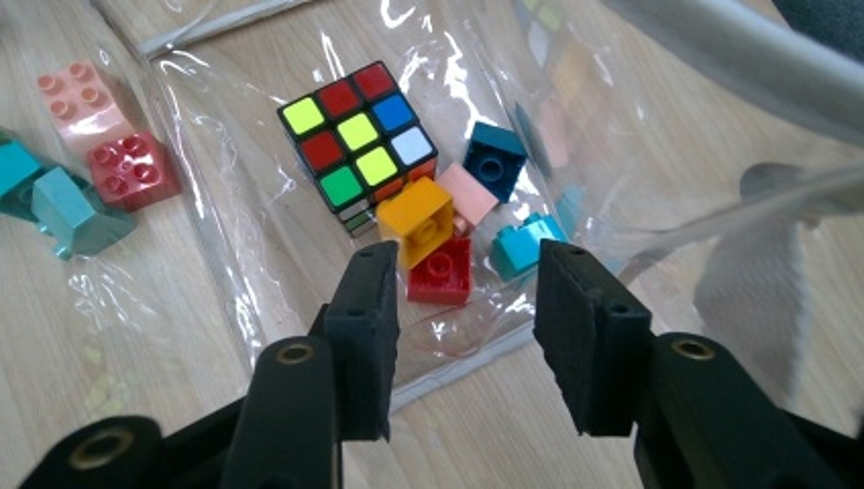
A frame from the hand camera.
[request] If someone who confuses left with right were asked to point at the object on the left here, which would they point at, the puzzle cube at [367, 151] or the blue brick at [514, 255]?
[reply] The blue brick
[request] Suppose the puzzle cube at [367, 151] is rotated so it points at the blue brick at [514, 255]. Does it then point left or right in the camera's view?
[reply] Right
